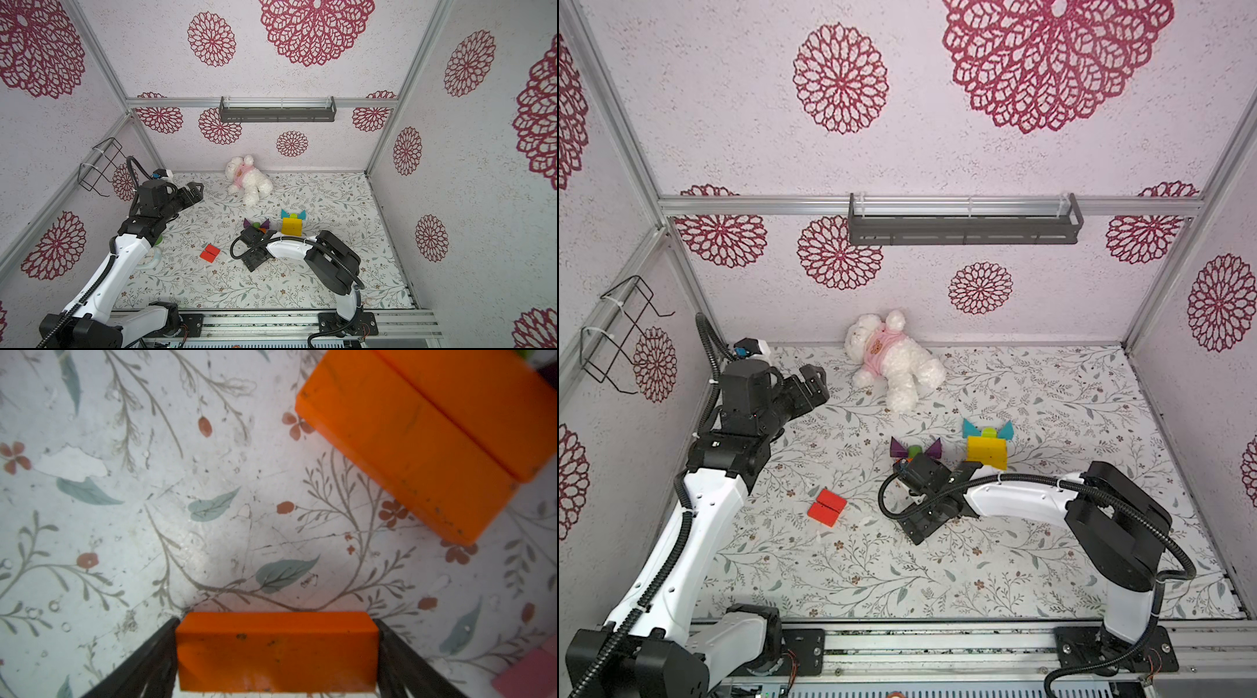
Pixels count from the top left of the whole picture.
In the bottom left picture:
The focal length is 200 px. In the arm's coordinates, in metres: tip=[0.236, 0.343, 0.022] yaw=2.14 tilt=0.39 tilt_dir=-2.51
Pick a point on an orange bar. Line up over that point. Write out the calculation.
Orange bar: at (277, 651)
Where the gripper would land: (277, 631)
Error right in the image ≈ 0.001 m
Error up in the image ≈ -0.001 m
Image right, in the arm's axes = (cos(yaw), sin(yaw)) = (cos(2.14), sin(2.14)) = (-0.539, 0.842)
Image up, in the arm's axes = (-sin(yaw), cos(yaw)) = (-0.842, -0.539)
Move = error right × image right + error up × image up = 0.001 × (-0.539, 0.842) + (-0.001) × (-0.842, -0.539) = (0.000, 0.001) m
Goal = tip + move = (0.236, 0.343) + (0.000, 0.001) = (0.236, 0.344) m
Length of the move = √(0.000² + 0.001²) = 0.001 m
Lined up already (within 0.02 m)? 0.001 < 0.02, so yes
